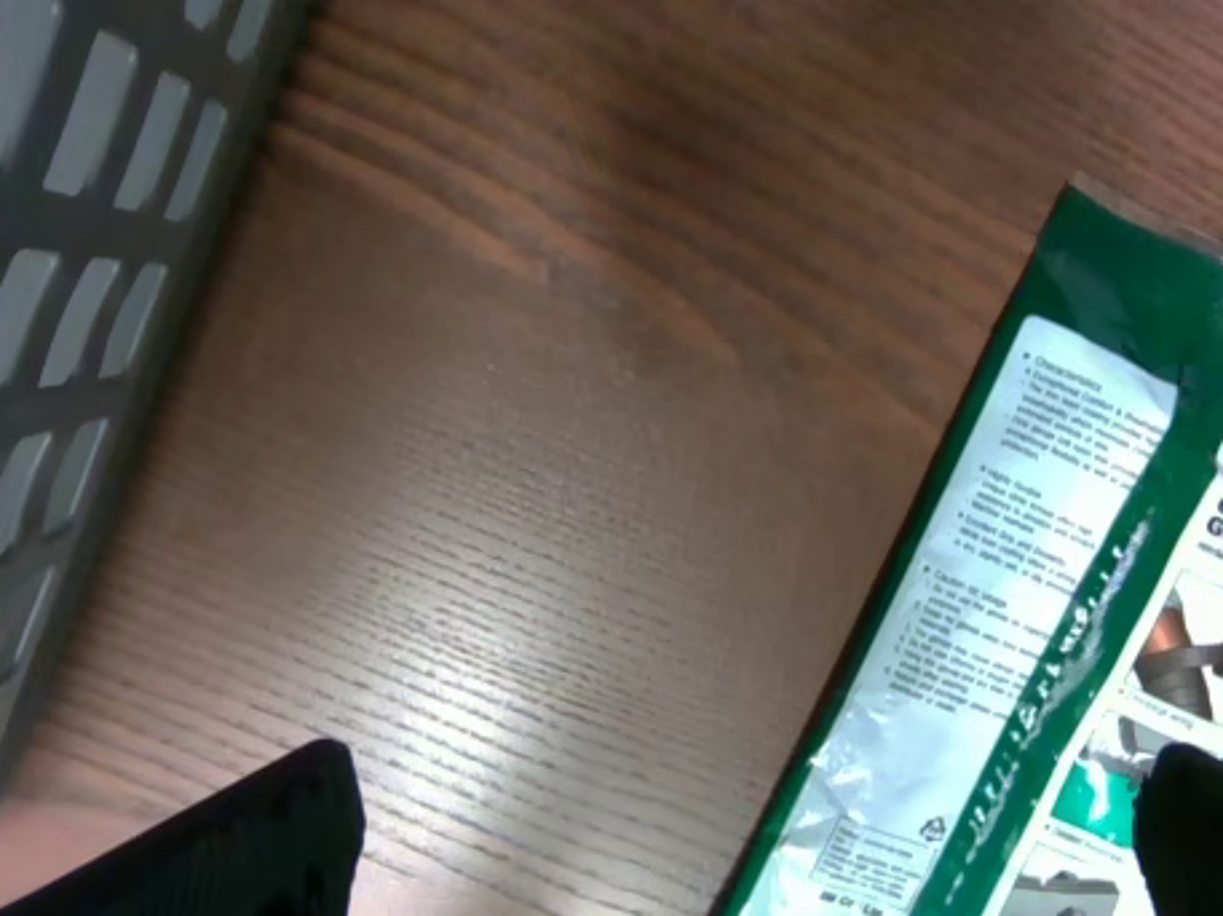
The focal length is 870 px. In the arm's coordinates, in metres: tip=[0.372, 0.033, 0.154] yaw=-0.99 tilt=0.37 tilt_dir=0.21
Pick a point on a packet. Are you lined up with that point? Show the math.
Packet: at (1184, 432)
Spot straight below the gripper: (661, 538)
Offset right in the image ≈ 0.155 m
Offset up in the image ≈ 0.031 m
Image right, in the arm's axes = (cos(yaw), sin(yaw)) = (cos(-0.99), sin(-0.99)) = (0.549, -0.836)
Image up, in the arm's axes = (-sin(yaw), cos(yaw)) = (0.836, 0.549)
Move = offset right · image right + offset up · image up = 0.155 · (0.549, -0.836) + 0.031 · (0.836, 0.549) = (0.111, -0.113) m
Target = tip + move = (0.372, 0.033) + (0.111, -0.113) = (0.483, -0.080) m
Length of the move = √(0.111² + (-0.113)²) = 0.158 m
Lined up (within 0.02 m)? 0.158 ≥ 0.02, so no
